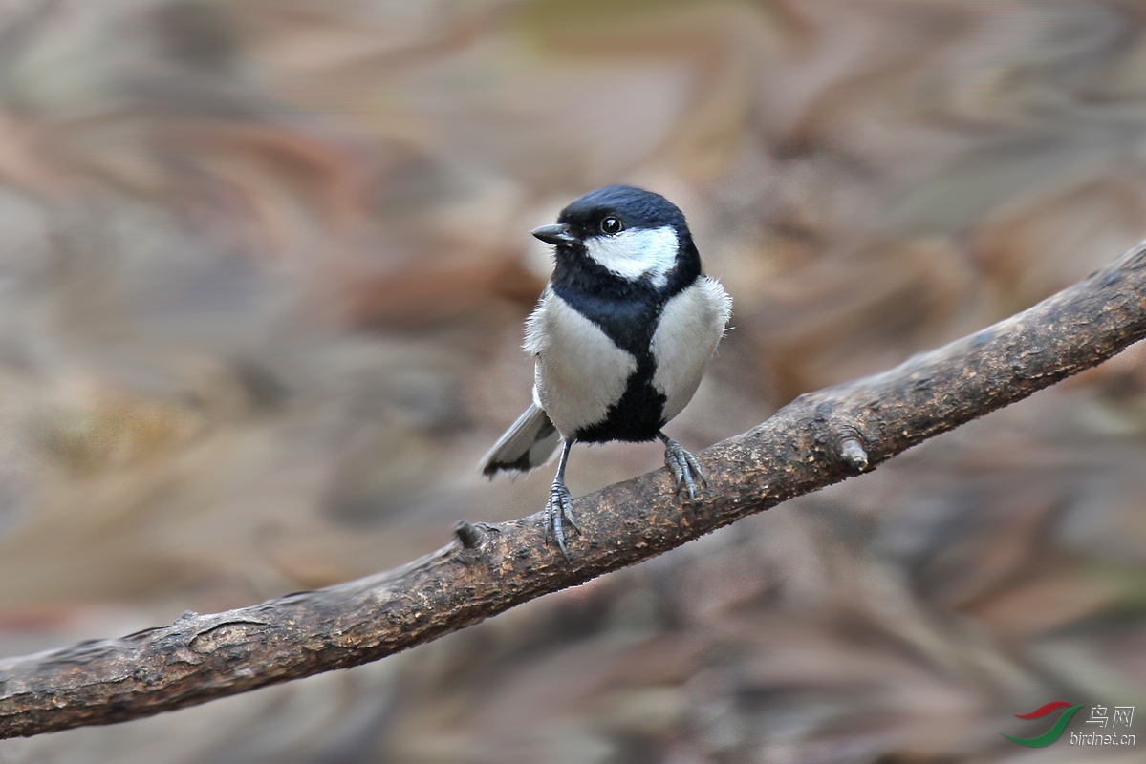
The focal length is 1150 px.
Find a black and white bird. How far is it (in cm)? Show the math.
Position in the image: (616, 340)
Opposite edges: (557, 543), (657, 196)
Apparent span = sqrt((657 - 557)**2 + (543 - 196)**2) = 361 px
Real span ~ 8.7 cm
Depth = focal length * real span / apparent span = 1150 * 8.7 / 361 = 27.7 cm
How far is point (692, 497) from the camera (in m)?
0.26
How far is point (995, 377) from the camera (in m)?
0.25
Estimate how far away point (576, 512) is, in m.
0.26
